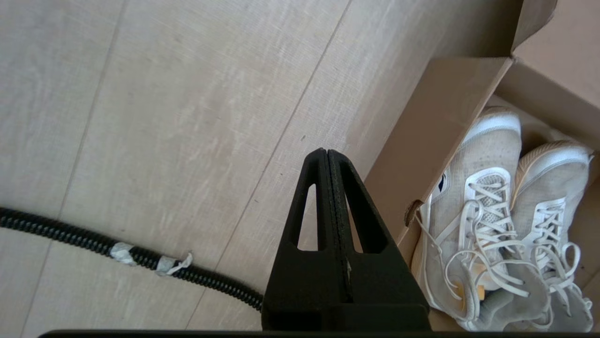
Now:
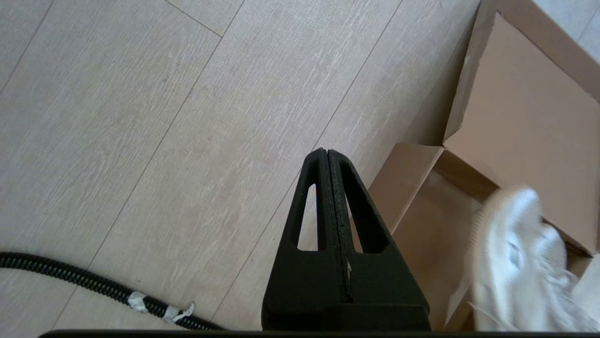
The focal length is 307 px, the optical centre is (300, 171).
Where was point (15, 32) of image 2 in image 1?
out of view
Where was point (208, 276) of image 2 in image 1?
[205, 222]
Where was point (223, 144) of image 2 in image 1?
[198, 47]
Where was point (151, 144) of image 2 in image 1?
[98, 53]
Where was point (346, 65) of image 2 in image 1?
out of view
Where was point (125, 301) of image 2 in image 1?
[108, 254]
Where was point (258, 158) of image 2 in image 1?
[249, 65]
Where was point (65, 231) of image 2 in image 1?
[18, 175]
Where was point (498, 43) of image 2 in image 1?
out of view
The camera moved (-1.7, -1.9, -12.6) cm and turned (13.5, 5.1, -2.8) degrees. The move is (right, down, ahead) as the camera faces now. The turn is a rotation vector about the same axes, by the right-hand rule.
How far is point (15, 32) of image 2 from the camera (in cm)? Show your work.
In image 1: out of view, so can't triangulate
Depth by eye ≈ 39.5 cm
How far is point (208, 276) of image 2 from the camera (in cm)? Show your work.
In image 1: (205, 222)
Lens distortion: small
Without the rotation = (205, 222) rotated by (-13.5, -5.1, 2.8) degrees = (161, 298)
Parallax in x = 161 − 208 = -47 px
Pixels from centre = 161 − 300 = -139 px
Depth = (focal length × move right − pixels from centre × move ahead) / parallax = (307 × (-1.7) − (-139) × (-12.6)) / (-47) = (-521.9 − 1751.4) / (-47) = -2273.3 / (-47) = 48.4 cm
